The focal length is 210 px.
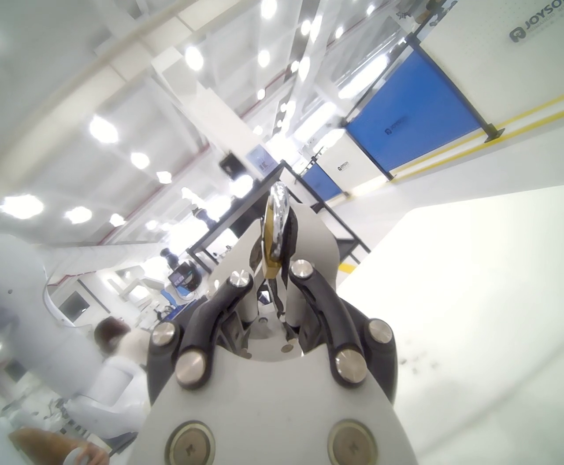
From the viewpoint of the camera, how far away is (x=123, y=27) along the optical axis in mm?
2057

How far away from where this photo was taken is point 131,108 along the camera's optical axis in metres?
2.815

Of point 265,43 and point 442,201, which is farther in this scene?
point 265,43

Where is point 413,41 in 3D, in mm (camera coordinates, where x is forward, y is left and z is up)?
(1699, -1179, 1584)

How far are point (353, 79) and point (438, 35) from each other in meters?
3.245

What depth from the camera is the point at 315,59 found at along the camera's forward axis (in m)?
3.869

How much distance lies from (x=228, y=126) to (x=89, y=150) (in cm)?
198.3

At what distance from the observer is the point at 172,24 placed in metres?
2.194

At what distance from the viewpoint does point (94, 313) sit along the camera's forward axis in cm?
442.0

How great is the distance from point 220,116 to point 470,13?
2.618 meters

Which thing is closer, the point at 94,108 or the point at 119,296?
the point at 94,108

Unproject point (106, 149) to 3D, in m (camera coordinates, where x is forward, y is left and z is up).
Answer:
(3.050, 2.544, 1.108)

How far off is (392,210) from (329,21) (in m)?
3.358

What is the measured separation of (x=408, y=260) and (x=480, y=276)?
16.9 centimetres

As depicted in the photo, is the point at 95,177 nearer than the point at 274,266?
No

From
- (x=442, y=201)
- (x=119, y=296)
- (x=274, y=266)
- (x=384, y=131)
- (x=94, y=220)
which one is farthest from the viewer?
(x=119, y=296)

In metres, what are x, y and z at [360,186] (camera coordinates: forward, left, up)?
(3.905, -1.532, 0.708)

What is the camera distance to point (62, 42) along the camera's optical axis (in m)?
1.793

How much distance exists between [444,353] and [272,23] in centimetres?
434.9

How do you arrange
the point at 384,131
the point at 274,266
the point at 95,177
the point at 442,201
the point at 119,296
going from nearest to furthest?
the point at 274,266 → the point at 442,201 → the point at 384,131 → the point at 95,177 → the point at 119,296

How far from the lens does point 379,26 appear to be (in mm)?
4104

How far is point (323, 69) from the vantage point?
4410mm

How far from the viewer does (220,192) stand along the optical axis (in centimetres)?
532.8
